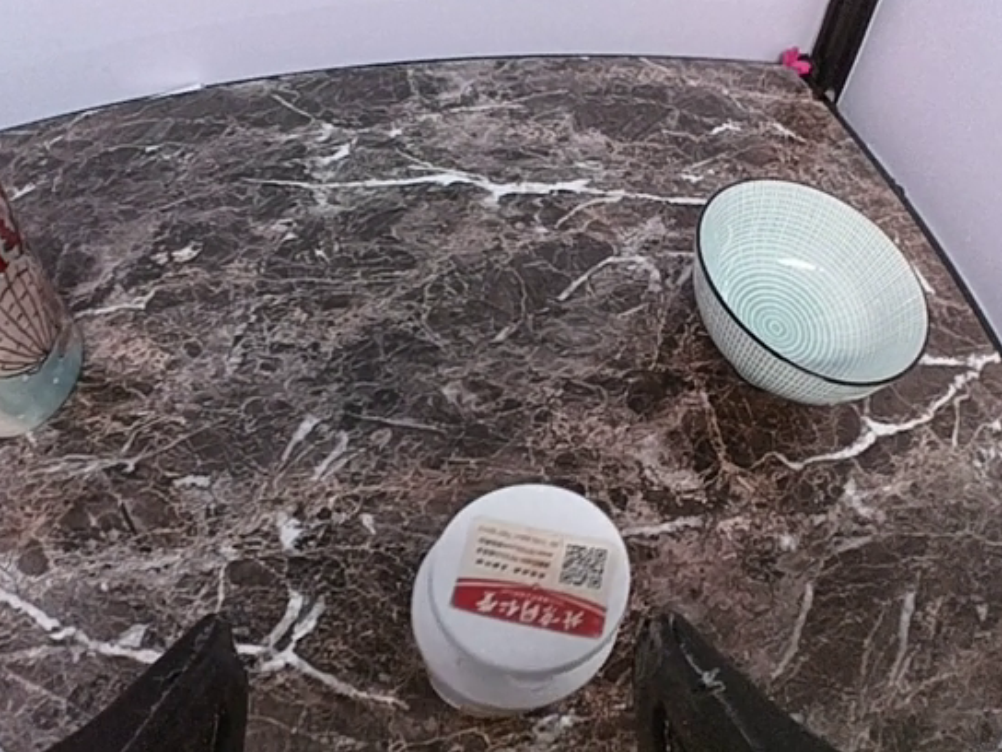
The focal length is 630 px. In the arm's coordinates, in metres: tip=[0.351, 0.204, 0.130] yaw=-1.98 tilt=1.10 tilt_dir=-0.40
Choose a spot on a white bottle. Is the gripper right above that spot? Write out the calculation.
White bottle: pixel (522, 587)
Where the gripper would land: (442, 673)
Error right in the image ≈ 0.016 m
Error up in the image ≈ 0.014 m
Image right, in the arm's axes = (cos(yaw), sin(yaw)) = (cos(-1.98), sin(-1.98)) = (-0.398, -0.917)
Image up, in the arm's axes = (-sin(yaw), cos(yaw)) = (0.917, -0.398)
Move = error right × image right + error up × image up = 0.016 × (-0.398, -0.917) + 0.014 × (0.917, -0.398) = (0.006, -0.020) m
New position = tip + move = (0.351, 0.204) + (0.006, -0.020) = (0.357, 0.184) m
Length of the move = √(0.006² + (-0.020)²) = 0.021 m
Lined up (within 0.02 m)? 0.021 ≥ 0.02, so no
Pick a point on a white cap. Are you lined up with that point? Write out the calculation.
White cap: pixel (555, 520)
Where the gripper would land: (442, 673)
Error right in the image ≈ 0.023 m
Error up in the image ≈ 0.027 m
Image right, in the arm's axes = (cos(yaw), sin(yaw)) = (cos(-1.98), sin(-1.98)) = (-0.398, -0.917)
Image up, in the arm's axes = (-sin(yaw), cos(yaw)) = (0.917, -0.398)
Move = error right × image right + error up × image up = 0.023 × (-0.398, -0.917) + 0.027 × (0.917, -0.398) = (0.016, -0.032) m
New position = tip + move = (0.351, 0.204) + (0.016, -0.032) = (0.367, 0.172) m
Length of the move = √(0.016² + (-0.032)²) = 0.036 m
Lined up (within 0.02 m)? 0.036 ≥ 0.02, so no
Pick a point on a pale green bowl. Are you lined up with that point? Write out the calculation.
Pale green bowl: pixel (809, 295)
Where the gripper would land: (442, 673)
Error right in the image ≈ 0.176 m
Error up in the image ≈ 0.160 m
Image right, in the arm's axes = (cos(yaw), sin(yaw)) = (cos(-1.98), sin(-1.98)) = (-0.398, -0.917)
Image up, in the arm's axes = (-sin(yaw), cos(yaw)) = (0.917, -0.398)
Move = error right × image right + error up × image up = 0.176 × (-0.398, -0.917) + 0.160 × (0.917, -0.398) = (0.077, -0.225) m
New position = tip + move = (0.351, 0.204) + (0.077, -0.225) = (0.428, -0.021) m
Length of the move = √(0.077² + (-0.225)²) = 0.238 m
Lined up (within 0.02 m)? 0.238 ≥ 0.02, so no
